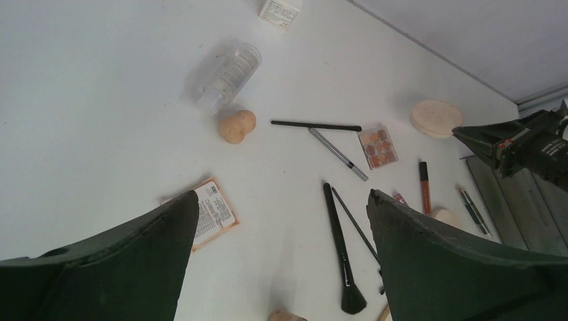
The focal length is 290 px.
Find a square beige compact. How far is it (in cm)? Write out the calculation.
Position in the image: (375, 140)
Opposite edges: (371, 129), (384, 165)
Size in pixels = √((384 - 371)² + (165 - 129)²) = 38 px
Physical size ≈ 6.9 cm
Depth = focal length · physical size / size in pixels = 290 · 6.9 / 38 = 52.7 cm
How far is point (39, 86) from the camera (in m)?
0.311
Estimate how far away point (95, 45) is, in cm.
34.7
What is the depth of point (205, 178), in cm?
36.7
